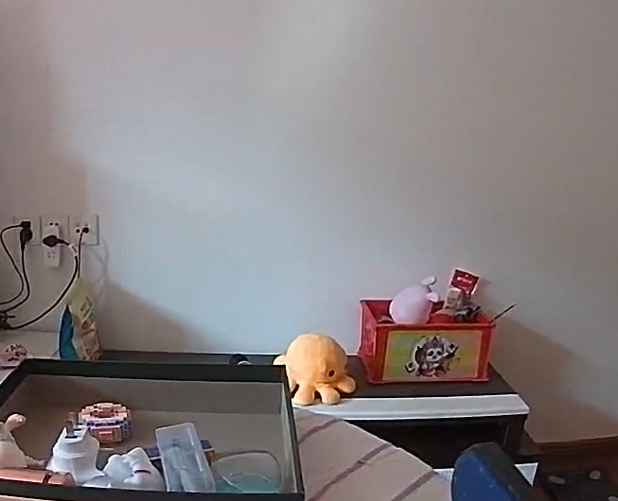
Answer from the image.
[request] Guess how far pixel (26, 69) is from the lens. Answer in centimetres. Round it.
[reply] 142 cm.
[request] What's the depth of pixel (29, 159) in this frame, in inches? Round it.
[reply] 57 in.
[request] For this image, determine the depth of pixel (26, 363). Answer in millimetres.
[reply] 548 mm.
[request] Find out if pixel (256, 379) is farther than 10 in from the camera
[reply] Yes.
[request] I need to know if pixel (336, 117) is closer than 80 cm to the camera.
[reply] No.
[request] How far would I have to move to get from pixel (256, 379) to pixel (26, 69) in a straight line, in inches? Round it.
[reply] 50 in.
